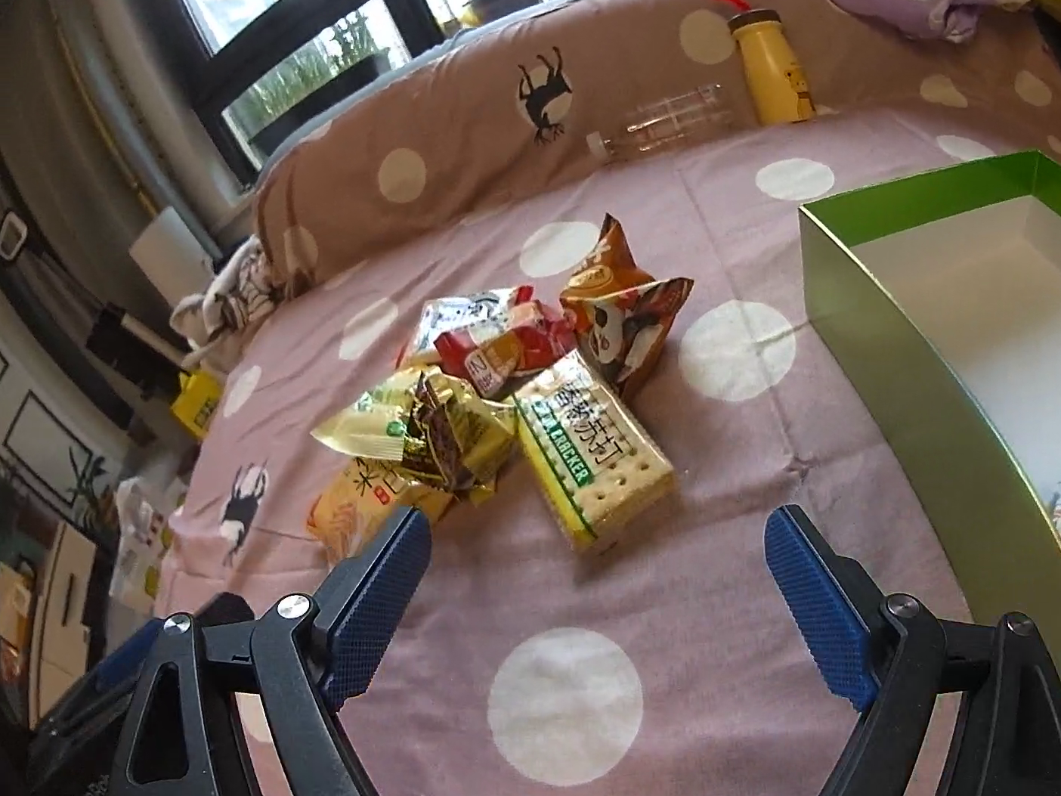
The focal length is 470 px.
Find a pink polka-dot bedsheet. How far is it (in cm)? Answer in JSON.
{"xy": [574, 689], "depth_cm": 16.0}
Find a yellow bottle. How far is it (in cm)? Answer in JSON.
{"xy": [771, 69], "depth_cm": 39.4}
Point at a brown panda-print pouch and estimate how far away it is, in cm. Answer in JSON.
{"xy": [627, 319], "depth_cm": 22.5}
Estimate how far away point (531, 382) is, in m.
0.260
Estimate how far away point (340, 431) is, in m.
0.261
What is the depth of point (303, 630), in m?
0.061
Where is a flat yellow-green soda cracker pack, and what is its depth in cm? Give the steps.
Position in the image: (597, 463)
Endpoints: (541, 484), (631, 412)
Apparent span = sqrt((631 - 541)^2 + (484 - 412)^2) = 115 px
Physical span ≈ 5.4 cm
Depth = focal length * physical span / apparent span = 470 * 5.4 / 115 = 22.1 cm
